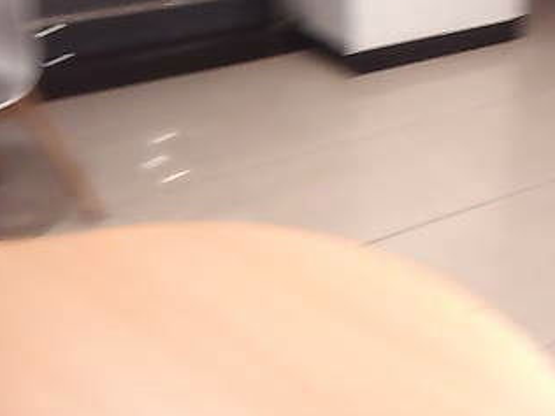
So how much further back is the point at (478,251) than the point at (266,320), then (metres)? Number only.
1.39
Compare the table @ (148,371) with the point at (547,139): which one is closer to the camera?
table @ (148,371)
Could you estimate how far the point at (222,141) is from the camera (metres)? Number only.
2.96
Compute the depth of the point at (434,167) in camera coordinates. I need it in metres. Number only.
2.66
Give me the depth of the point at (6,250). I need it in metres. Number only.
0.96
Guess how far the point at (510,132) is from the lens. I need it in metres. Number only.
2.87
Taking depth into account, what's the distance between the table @ (148,371) and the point at (510,132) (metres)? Number only.
2.37
distance from the point at (547,139) to the point at (266,320) (metres)? Number only.
2.24
